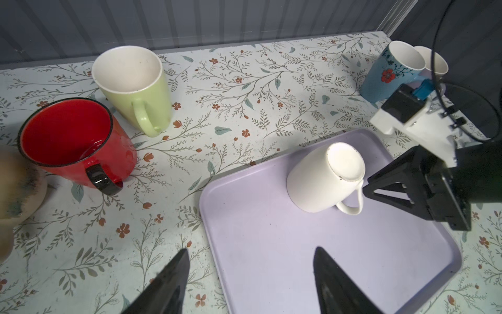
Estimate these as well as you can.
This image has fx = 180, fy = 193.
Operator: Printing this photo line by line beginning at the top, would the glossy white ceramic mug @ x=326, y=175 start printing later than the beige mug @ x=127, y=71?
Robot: yes
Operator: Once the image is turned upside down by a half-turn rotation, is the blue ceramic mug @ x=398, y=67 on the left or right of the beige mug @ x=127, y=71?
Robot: left
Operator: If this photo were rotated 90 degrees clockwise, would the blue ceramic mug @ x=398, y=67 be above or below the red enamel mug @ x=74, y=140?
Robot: below
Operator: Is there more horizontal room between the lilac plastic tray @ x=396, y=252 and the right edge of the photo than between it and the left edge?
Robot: no
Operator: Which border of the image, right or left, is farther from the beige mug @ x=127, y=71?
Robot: right
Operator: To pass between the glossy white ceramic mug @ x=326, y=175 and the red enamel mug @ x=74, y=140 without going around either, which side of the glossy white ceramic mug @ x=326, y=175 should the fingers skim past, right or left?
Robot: left
